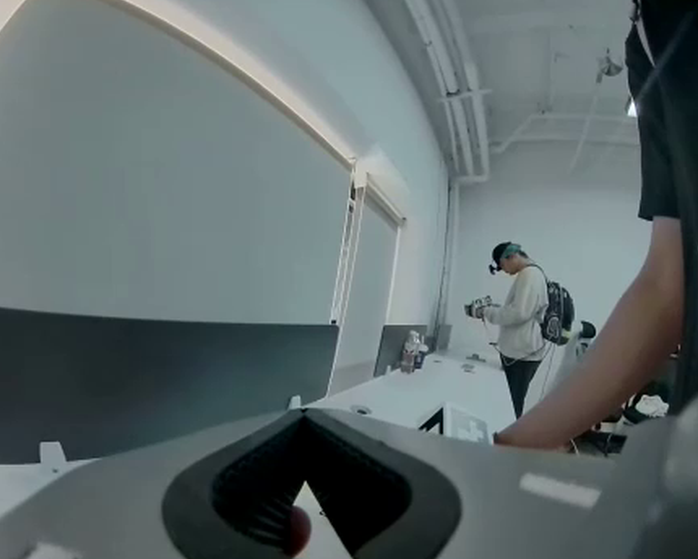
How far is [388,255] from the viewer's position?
1.638 m

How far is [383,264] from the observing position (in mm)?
1579

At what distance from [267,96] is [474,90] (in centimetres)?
200.4

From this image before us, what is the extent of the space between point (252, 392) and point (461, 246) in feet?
9.729

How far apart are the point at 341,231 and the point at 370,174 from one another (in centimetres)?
44.1

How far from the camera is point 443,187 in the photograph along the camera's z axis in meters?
2.622

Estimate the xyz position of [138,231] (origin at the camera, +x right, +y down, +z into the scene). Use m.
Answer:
(-0.445, -0.112, 0.409)

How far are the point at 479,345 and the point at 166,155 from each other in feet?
9.810

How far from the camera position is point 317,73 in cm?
67.1

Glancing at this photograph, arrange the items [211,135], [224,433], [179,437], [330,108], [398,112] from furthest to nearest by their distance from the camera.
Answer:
[398,112]
[330,108]
[211,135]
[224,433]
[179,437]

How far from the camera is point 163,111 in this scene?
41.7 cm

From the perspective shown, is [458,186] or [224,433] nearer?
[224,433]

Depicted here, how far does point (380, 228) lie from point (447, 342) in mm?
1693

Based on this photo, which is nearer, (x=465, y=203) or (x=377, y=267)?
(x=377, y=267)

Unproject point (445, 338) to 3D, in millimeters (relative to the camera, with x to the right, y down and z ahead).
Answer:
(1052, 625, 2568)

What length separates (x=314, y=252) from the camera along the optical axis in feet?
3.177

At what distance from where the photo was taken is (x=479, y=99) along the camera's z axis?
6.146 ft

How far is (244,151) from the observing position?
2.081 ft

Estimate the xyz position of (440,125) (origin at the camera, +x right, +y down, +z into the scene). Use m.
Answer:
(0.989, -1.593, 2.335)

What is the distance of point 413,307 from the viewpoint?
2.025 meters

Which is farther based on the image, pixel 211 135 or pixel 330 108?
pixel 330 108

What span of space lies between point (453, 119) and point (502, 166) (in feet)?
3.592

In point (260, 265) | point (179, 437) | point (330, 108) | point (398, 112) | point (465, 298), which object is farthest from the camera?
point (465, 298)
